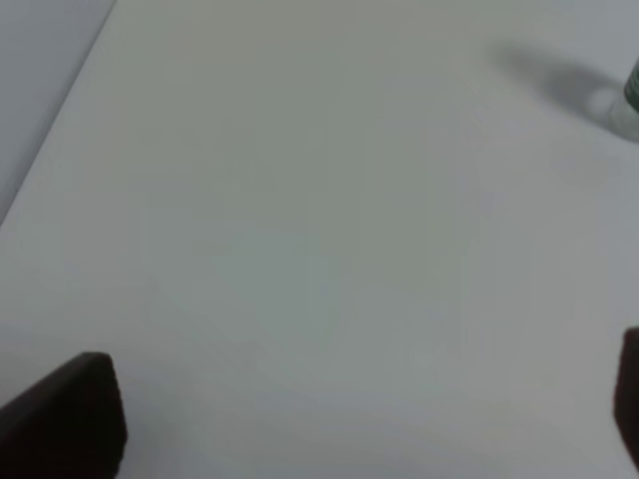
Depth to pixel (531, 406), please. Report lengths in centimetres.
33.2 centimetres
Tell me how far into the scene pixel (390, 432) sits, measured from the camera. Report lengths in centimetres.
32.2 centimetres
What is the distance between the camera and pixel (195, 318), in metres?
0.359 metres
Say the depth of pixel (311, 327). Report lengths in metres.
0.358 metres
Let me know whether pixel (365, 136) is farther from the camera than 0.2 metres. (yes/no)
yes
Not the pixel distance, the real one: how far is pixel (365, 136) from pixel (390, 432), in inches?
8.6 inches
